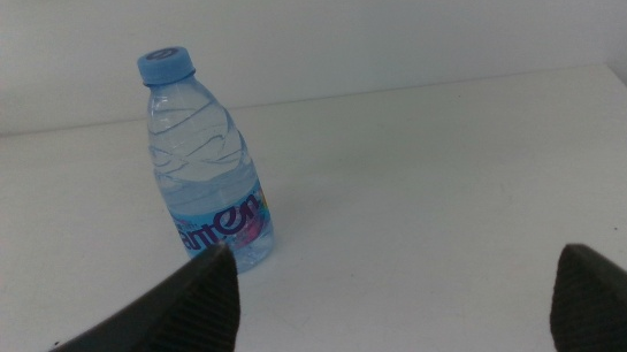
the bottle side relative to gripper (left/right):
Left
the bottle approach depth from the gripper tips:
21.2 cm
